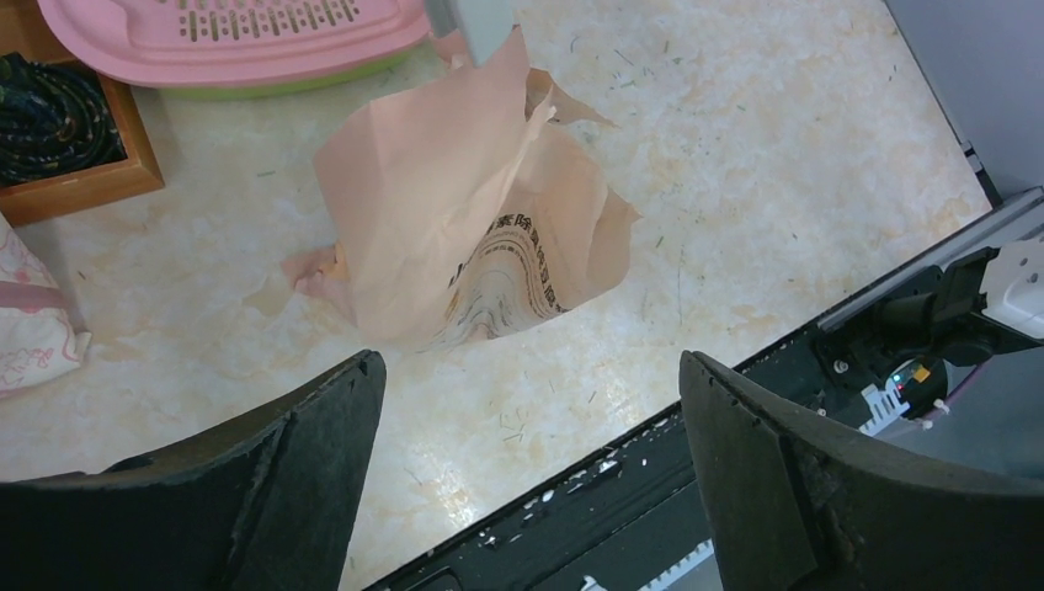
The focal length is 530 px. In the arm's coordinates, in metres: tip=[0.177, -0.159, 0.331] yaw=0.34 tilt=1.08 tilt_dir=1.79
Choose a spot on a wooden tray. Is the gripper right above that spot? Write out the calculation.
Wooden tray: at (41, 200)
Where the gripper would land: (450, 390)
Gap right in the picture ≈ -0.296 m
Gap up in the picture ≈ 0.130 m
Picture right, in the arm's axes = (cos(yaw), sin(yaw)) = (cos(0.34), sin(0.34)) = (0.943, 0.333)
Picture up, in the arm's axes = (-sin(yaw), cos(yaw)) = (-0.333, 0.943)
Move = gap right × picture right + gap up × picture up = -0.296 × (0.943, 0.333) + 0.130 × (-0.333, 0.943) = (-0.322, 0.024) m
Goal = tip + move = (0.177, -0.159) + (-0.322, 0.024) = (-0.145, -0.135) m
Length of the move = √((-0.322)² + 0.024²) = 0.323 m
Lined up (within 0.02 m)? 0.323 ≥ 0.02, so no
